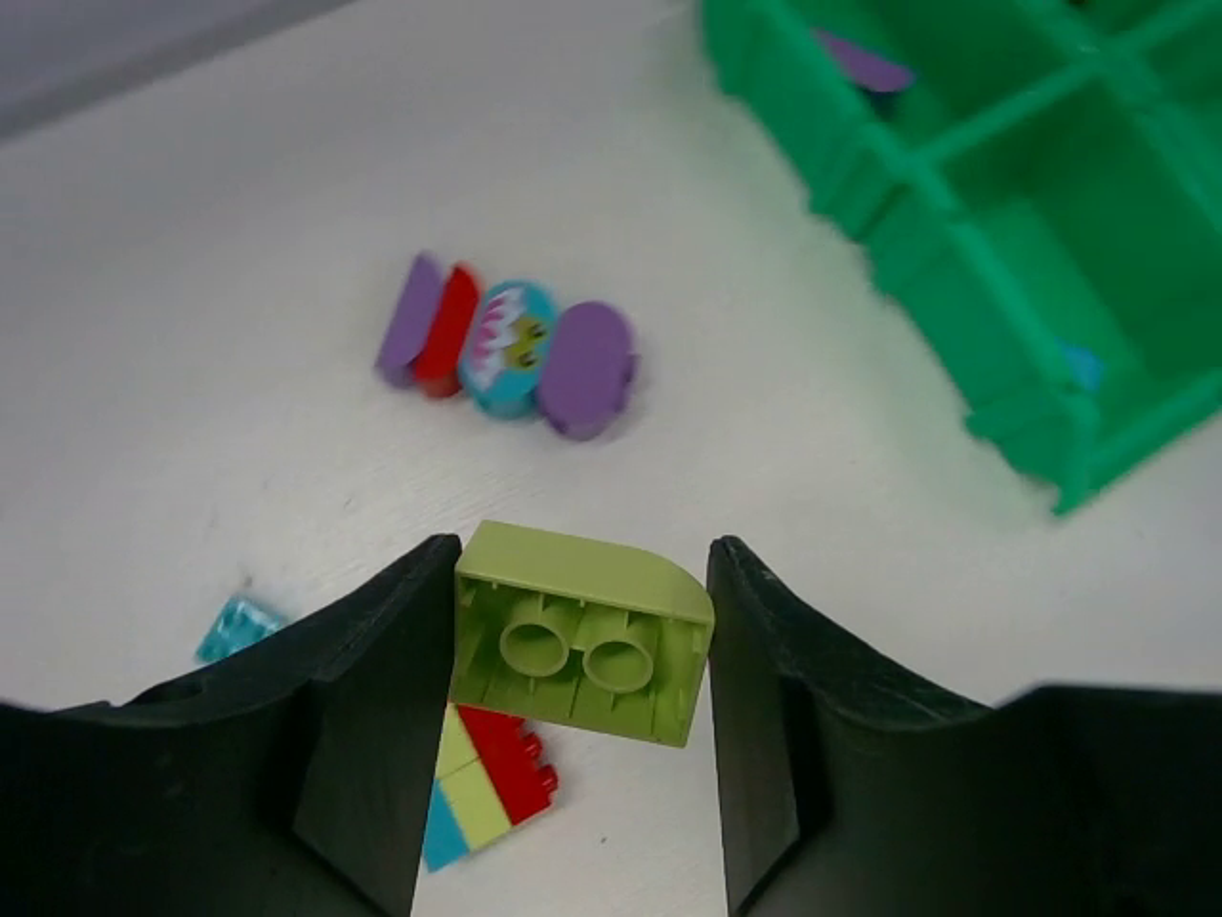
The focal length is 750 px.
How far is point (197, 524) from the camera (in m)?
0.361
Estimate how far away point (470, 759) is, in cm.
31.5
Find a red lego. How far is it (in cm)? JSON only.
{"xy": [510, 753], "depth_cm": 31.7}
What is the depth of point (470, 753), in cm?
31.6
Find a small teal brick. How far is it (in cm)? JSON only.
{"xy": [443, 835], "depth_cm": 30.9}
